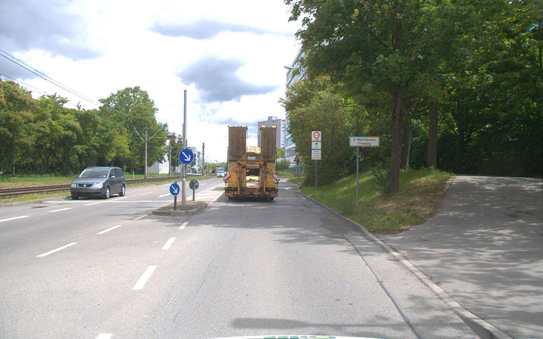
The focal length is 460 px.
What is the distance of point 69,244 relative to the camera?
9133 mm

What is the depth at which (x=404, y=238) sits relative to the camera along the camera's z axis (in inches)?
400

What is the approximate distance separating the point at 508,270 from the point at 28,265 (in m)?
7.49

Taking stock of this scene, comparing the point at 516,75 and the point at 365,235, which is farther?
the point at 516,75

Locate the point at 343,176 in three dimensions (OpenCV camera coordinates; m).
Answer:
(4.76, 0.63, 32.35)

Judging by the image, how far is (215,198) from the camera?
77.3 feet

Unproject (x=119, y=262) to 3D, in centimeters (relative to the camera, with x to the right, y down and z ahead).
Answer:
(-252, 148, 736)

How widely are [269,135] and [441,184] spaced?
26.7 ft

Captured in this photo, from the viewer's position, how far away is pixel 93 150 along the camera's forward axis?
193 feet

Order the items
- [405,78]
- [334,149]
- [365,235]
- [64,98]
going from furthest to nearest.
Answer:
[64,98], [334,149], [405,78], [365,235]

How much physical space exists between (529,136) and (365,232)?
19.6 metres

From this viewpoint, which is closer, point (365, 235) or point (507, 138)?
point (365, 235)

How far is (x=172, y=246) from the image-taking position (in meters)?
9.00

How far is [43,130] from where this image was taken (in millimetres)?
43971

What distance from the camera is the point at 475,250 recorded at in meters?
8.62

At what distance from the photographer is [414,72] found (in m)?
13.4

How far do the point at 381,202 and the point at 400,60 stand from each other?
4.79 metres

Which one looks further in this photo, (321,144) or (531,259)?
(321,144)

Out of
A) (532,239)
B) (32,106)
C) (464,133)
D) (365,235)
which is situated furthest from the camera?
(32,106)

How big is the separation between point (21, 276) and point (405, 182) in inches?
584

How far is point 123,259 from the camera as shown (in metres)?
7.73

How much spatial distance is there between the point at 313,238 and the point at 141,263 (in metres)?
4.12

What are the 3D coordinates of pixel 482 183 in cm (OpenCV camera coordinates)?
(729, 57, 1614)
